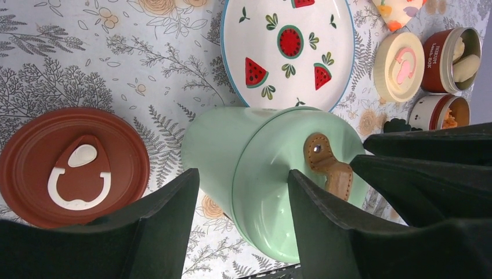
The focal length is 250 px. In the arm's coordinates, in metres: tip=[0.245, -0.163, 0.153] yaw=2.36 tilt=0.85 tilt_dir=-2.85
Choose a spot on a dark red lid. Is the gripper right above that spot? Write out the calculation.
Dark red lid: at (76, 168)
Where the gripper would land: (243, 173)
Error right in the image: about -0.098 m
Error up in the image: about -0.014 m
Image right, in the arm's axes = (cos(yaw), sin(yaw)) = (cos(2.36), sin(2.36)) = (-0.710, 0.704)
Image up, in the arm's axes = (-sin(yaw), cos(yaw)) = (-0.704, -0.710)
Move = error right * image right + error up * image up = -0.098 * (-0.710, 0.704) + (-0.014) * (-0.704, -0.710) = (0.079, -0.059) m
New position = tip + move = (0.245, -0.163) + (0.079, -0.059) = (0.324, -0.222) m
Distance to move = sqrt(0.079^2 + (-0.059)^2) = 0.099 m
Lined up (within 0.02 m)? 0.099 >= 0.02, so no
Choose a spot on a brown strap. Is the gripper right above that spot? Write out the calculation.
Brown strap: at (322, 161)
Where the gripper would land: (243, 173)
Error right in the image: about 0.044 m
Error up in the image: about 0.007 m
Image right, in the arm's axes = (cos(yaw), sin(yaw)) = (cos(2.36), sin(2.36)) = (-0.710, 0.704)
Image up, in the arm's axes = (-sin(yaw), cos(yaw)) = (-0.704, -0.710)
Move = error right * image right + error up * image up = 0.044 * (-0.710, 0.704) + 0.007 * (-0.704, -0.710) = (-0.036, 0.026) m
New position = tip + move = (0.245, -0.163) + (-0.036, 0.026) = (0.209, -0.137) m
Distance to move = sqrt((-0.036)^2 + 0.026^2) = 0.044 m
Lined up (within 0.02 m)? 0.044 >= 0.02, so no
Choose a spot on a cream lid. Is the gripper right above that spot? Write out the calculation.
Cream lid: at (400, 59)
Where the gripper would land: (243, 173)
Error right in the image: about 0.362 m
Error up in the image: about 0.116 m
Image right, in the arm's axes = (cos(yaw), sin(yaw)) = (cos(2.36), sin(2.36)) = (-0.710, 0.704)
Image up, in the arm's axes = (-sin(yaw), cos(yaw)) = (-0.704, -0.710)
Move = error right * image right + error up * image up = 0.362 * (-0.710, 0.704) + 0.116 * (-0.704, -0.710) = (-0.339, 0.172) m
New position = tip + move = (0.245, -0.163) + (-0.339, 0.172) = (-0.094, 0.009) m
Distance to move = sqrt((-0.339)^2 + 0.172^2) = 0.380 m
Lined up (within 0.02 m)? 0.380 >= 0.02, so no
